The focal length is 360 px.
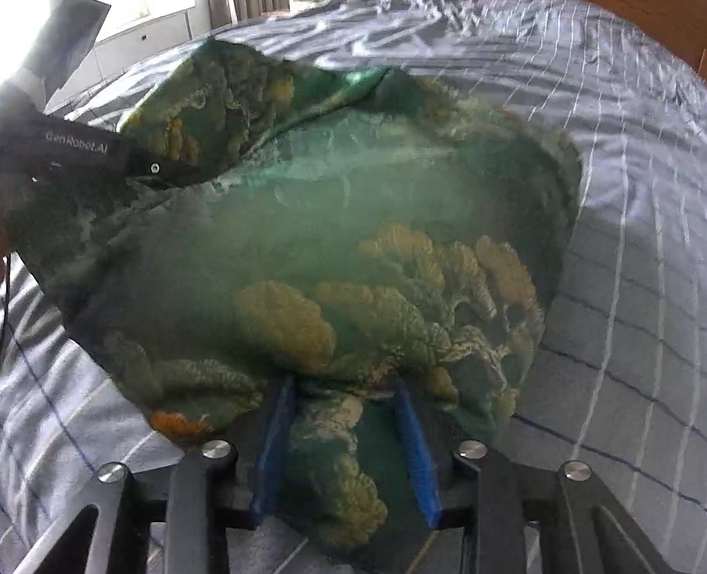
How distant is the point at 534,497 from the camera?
2.48 inches

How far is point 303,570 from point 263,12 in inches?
98.86

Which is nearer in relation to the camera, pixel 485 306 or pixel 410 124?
pixel 485 306

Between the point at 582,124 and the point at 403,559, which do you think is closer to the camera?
the point at 403,559

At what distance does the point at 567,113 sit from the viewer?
41.9cm

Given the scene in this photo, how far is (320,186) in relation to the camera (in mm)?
140

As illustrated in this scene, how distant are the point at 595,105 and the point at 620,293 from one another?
508mm

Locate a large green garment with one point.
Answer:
[361,233]

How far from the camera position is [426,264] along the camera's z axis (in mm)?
127

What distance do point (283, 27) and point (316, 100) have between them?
760 millimetres

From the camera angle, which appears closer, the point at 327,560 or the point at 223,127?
the point at 327,560

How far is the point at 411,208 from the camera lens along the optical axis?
0.137m

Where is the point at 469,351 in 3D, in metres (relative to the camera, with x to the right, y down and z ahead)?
(0.042, 0.023, 0.124)

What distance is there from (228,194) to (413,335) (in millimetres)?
90

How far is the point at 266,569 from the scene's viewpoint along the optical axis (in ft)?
0.347

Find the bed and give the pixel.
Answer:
[671, 187]

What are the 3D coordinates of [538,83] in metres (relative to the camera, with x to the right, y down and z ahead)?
(0.333, -0.363, 0.503)

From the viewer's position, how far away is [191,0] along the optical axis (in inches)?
57.35

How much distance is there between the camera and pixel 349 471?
0.096 metres
